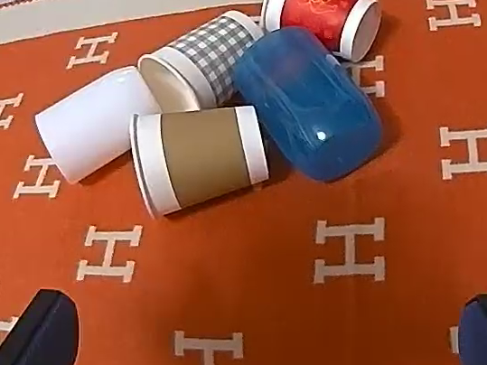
Question: In the picture, is the red cup at column 310, row 0 further left or further right than the white cup at column 84, row 130?
(A) right (B) left
Answer: A

Question: width of the white cup at column 84, row 130 less than 10 centimeters?
(A) Yes (B) No
Answer: A

Question: Does the red cup at column 310, row 0 need to move down or up in the image so that it reaches the white cup at column 84, row 130?
(A) up (B) down
Answer: B

